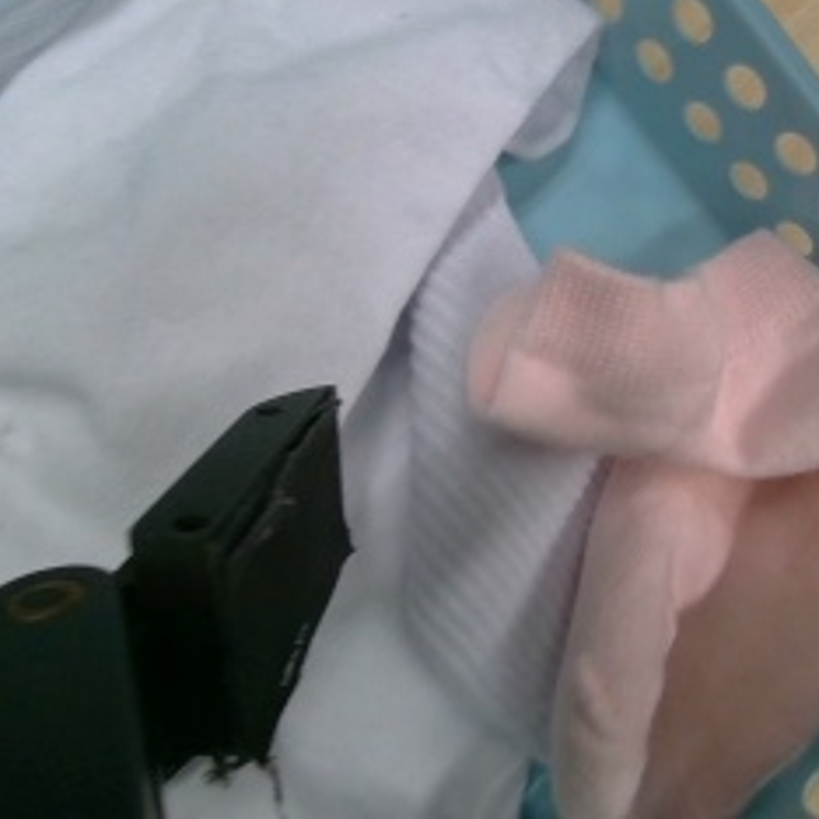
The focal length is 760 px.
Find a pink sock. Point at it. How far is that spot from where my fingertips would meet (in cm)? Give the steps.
Where the fingertips would meet: pixel (597, 442), depth ≈ 11.2 cm
Pink sock: pixel (694, 372), depth ≈ 13.1 cm
Forward = object depth - fingertip depth = 13.1 - 11.2 = 1.9 cm
Right of the fingertips ≈ 1.9 cm
Down from the fingertips ≈ -1.1 cm
Total distance = √(forward² + right² + down²) = √(1.9² + 1.9² + (-1.1)²) = 2.9 cm
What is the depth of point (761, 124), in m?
0.139
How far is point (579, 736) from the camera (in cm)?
12.6
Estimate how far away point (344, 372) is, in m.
0.129
